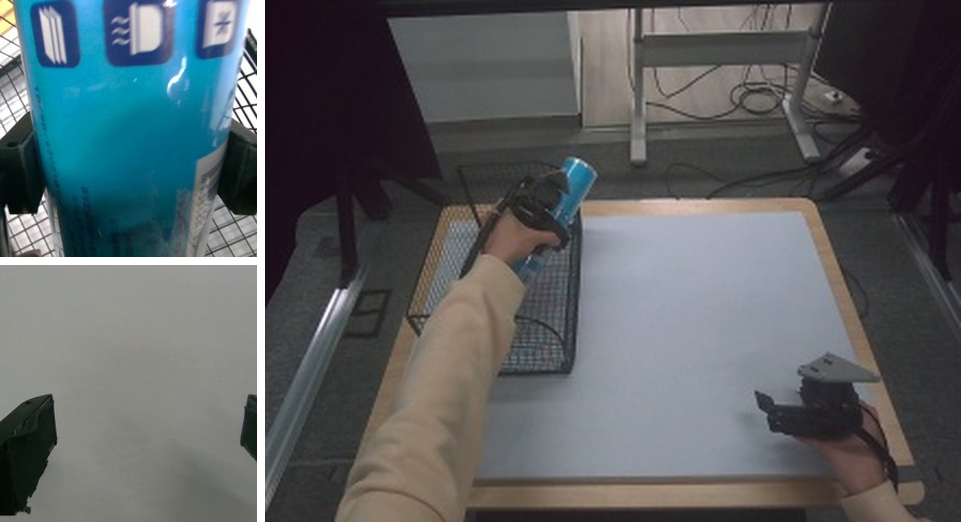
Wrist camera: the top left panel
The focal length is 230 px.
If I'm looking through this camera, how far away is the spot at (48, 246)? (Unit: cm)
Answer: 19.4 centimetres from the camera.
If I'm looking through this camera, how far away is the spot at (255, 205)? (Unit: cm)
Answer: 8.5 centimetres from the camera.
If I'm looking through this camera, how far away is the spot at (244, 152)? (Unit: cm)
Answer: 8.0 centimetres from the camera.
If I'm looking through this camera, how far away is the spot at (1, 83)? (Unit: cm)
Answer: 20.0 centimetres from the camera.
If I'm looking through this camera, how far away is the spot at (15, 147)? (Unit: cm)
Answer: 7.2 centimetres from the camera.
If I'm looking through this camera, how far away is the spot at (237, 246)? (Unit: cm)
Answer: 16.9 centimetres from the camera.
